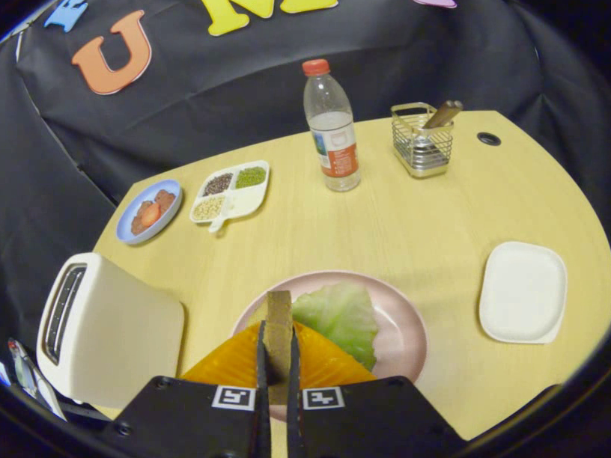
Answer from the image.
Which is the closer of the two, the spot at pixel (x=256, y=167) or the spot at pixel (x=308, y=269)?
The spot at pixel (x=308, y=269).
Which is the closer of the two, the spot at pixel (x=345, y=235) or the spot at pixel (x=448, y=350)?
The spot at pixel (x=448, y=350).
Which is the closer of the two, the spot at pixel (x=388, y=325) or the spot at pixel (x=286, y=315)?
The spot at pixel (x=286, y=315).
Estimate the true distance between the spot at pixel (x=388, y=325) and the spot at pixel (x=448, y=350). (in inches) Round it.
3 inches.
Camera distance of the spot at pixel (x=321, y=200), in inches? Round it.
16 inches.
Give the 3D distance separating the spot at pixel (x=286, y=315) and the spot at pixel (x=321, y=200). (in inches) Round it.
11 inches.
